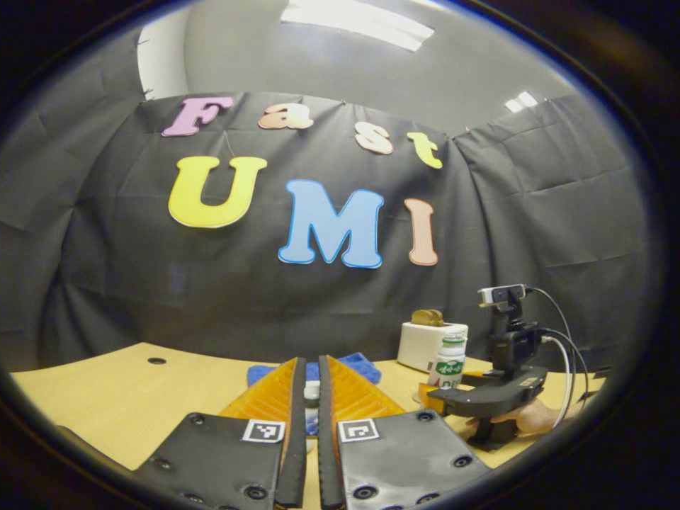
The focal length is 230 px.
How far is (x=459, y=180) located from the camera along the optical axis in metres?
1.049

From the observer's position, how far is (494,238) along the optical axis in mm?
915

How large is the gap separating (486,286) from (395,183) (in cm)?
67.3

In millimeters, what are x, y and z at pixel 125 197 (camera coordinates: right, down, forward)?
(-786, -256, 538)

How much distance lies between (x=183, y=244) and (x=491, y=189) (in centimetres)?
140.7

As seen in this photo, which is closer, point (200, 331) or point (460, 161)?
point (200, 331)

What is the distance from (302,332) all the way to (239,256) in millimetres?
344

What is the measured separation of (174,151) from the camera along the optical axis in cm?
64.6

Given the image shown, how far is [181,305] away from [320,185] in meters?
0.680

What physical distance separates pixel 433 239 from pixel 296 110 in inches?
38.14

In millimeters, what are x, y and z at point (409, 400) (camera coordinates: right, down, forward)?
(176, 381, 412)

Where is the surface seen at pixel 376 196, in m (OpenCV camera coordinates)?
(0.147, -0.259, 0.865)

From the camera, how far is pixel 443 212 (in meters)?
0.990

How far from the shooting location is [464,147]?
3.721 ft

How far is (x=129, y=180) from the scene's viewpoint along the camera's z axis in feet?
1.803

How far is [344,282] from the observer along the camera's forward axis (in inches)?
29.81

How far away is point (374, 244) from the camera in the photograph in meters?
0.815

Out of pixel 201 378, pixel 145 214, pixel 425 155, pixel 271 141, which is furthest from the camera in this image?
pixel 425 155

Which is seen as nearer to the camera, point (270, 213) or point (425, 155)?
point (270, 213)

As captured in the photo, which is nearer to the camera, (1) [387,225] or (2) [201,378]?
(2) [201,378]

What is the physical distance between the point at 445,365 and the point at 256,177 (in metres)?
0.822

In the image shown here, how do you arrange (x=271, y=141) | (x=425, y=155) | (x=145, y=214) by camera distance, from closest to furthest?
(x=145, y=214), (x=271, y=141), (x=425, y=155)

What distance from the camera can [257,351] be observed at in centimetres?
64.2
